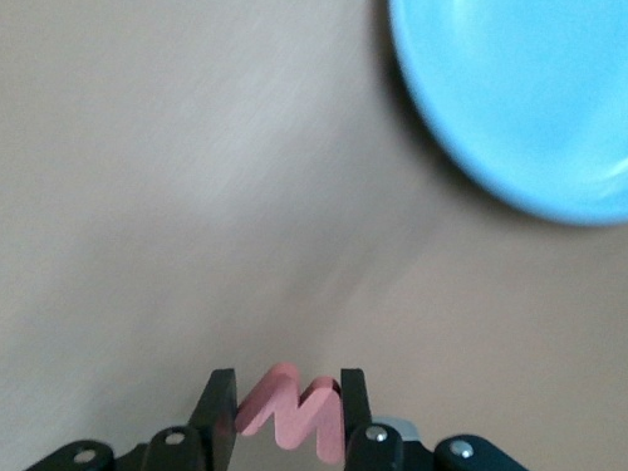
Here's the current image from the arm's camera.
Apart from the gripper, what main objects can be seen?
A pink letter-shaped piece and a blue plate.
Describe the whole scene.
A black gripper at the bottom of the view has a pink, zigzag letter-shaped piece between its jaws. A shiny blue plate is partly visible at the top right, resting on a plain greyish-beige surface.
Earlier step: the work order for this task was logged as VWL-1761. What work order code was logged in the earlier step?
The work order was logged as VWL-1761.
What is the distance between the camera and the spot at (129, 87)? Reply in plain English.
Estimated at 20 cm.
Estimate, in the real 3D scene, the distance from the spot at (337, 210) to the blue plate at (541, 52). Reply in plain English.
That's roughly 12 cm.
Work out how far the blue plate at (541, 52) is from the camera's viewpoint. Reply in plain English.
23 cm or so.
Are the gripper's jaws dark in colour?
Yes, the gripper's jaws are black.
